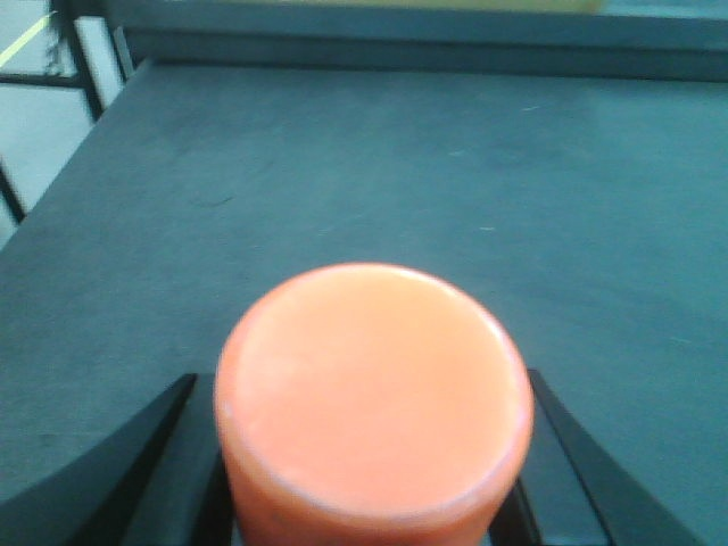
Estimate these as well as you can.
pixel (x=520, y=464) or pixel (x=229, y=139) in front: Pixel (x=520, y=464)
pixel (x=315, y=498) distance from lens: 70 mm
pixel (x=193, y=278) → the orange cylinder at (x=374, y=388) length: 400 mm
pixel (x=193, y=278) depth estimate: 460 mm
camera range to the orange cylinder at (x=374, y=388): 82 mm
depth reading for pixel (x=52, y=201): 539 mm
pixel (x=23, y=451) camera distance: 357 mm
